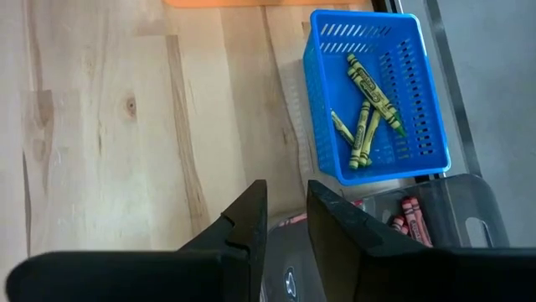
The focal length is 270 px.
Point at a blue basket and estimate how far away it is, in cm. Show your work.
Location: (378, 36)
Edge pixels: (310, 101), (432, 83)
Span in the image = √((432 − 310)² + (101 − 83)²) = 123 px
True span ≈ 11.4 cm
Distance = focal length × true span ÷ span in the image = 270 × 11.4 ÷ 123 = 25.0 cm
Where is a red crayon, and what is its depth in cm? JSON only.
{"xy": [417, 213], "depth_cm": 27.4}
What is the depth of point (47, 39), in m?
0.235
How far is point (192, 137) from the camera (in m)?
0.249
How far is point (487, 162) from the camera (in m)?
1.393
